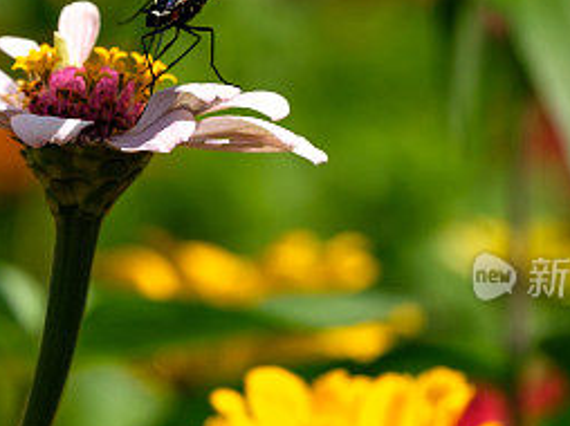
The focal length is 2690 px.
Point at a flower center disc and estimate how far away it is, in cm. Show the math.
Location: (88, 86)
Edges: (16, 79), (151, 90)
Apparent span = √((151 - 16)² + (90 - 79)²) = 135 px
Real span ≈ 1.8 cm
Depth = focal length · real span / apparent span = 2690 · 1.8 / 135 = 35.9 cm
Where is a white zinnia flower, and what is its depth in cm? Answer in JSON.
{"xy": [50, 102], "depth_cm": 35.5}
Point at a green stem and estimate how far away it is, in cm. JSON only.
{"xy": [519, 205], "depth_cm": 52.8}
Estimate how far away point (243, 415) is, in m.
0.415
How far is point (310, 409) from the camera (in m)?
0.422
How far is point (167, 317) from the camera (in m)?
0.475
